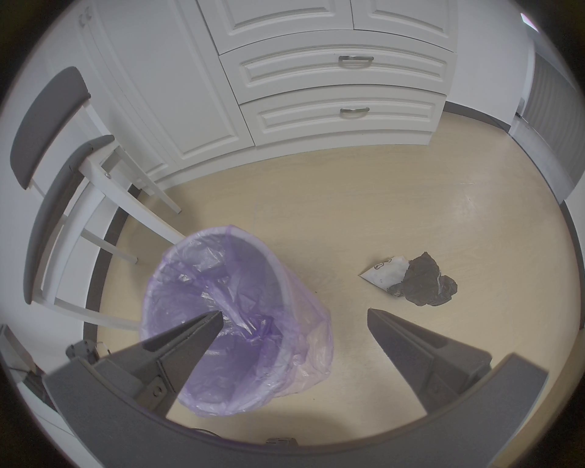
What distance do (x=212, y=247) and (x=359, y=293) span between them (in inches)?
12.99

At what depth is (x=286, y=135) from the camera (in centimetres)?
56.1

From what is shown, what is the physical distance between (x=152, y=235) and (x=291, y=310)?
31.39 inches

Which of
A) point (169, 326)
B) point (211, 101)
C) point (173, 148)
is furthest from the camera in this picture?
point (173, 148)

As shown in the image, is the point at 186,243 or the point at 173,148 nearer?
the point at 186,243

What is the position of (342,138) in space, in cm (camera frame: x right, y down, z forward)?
(20.9, -39.4, 57.4)

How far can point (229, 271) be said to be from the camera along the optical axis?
22.6 cm

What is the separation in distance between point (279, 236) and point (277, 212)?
89 mm

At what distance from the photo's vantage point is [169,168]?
62.7 cm

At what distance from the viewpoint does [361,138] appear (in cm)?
56.9

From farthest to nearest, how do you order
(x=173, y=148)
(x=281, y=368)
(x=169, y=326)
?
(x=173, y=148)
(x=169, y=326)
(x=281, y=368)

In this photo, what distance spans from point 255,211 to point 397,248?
451 millimetres

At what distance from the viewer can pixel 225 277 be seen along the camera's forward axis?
0.235 meters

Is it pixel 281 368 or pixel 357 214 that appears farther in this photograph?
pixel 357 214

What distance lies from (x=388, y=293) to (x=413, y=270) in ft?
0.460

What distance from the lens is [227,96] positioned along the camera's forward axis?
0.400 metres

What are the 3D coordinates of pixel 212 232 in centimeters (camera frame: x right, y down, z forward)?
(-11.0, -0.2, 20.5)

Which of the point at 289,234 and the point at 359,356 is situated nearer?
the point at 359,356

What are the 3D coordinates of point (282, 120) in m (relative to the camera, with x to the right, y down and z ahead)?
(-0.035, -0.417, 0.502)

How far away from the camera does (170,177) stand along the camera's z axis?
68.5 cm

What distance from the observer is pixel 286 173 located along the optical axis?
594 mm

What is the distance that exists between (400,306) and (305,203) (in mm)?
393

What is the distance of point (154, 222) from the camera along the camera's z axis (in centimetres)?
25.9
